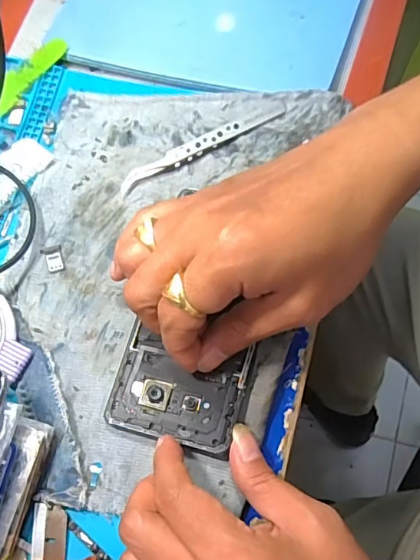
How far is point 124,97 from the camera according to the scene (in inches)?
14.68

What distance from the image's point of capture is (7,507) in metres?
0.225

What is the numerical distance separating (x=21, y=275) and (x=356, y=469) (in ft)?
3.072

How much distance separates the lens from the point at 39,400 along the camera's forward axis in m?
0.268

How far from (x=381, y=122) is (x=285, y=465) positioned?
0.575ft

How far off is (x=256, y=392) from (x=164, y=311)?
0.080 meters

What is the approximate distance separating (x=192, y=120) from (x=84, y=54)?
9.8 centimetres

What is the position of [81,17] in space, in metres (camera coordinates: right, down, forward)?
(-0.101, -0.188, 0.407)

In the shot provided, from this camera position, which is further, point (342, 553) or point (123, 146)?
point (123, 146)

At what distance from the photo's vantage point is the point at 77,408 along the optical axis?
0.886ft

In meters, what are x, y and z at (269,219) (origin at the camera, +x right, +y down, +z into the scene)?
(0.024, -0.023, 0.228)

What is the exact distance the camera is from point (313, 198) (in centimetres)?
23.5

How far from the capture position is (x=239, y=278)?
8.83 inches

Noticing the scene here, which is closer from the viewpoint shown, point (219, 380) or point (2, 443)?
point (2, 443)

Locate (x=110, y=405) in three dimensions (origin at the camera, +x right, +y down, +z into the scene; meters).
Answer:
(-0.058, 0.074, 0.266)

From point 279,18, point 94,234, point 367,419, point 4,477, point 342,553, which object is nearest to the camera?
point 342,553

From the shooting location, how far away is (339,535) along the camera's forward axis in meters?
0.211

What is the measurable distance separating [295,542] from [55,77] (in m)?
0.348

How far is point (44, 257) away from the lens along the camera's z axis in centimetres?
31.6

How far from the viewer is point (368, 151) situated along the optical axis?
247 mm

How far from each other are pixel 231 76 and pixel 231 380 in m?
0.214

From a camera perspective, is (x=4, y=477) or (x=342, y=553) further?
(x=4, y=477)

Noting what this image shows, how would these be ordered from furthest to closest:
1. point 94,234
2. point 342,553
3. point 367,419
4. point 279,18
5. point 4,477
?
point 367,419 → point 279,18 → point 94,234 → point 4,477 → point 342,553
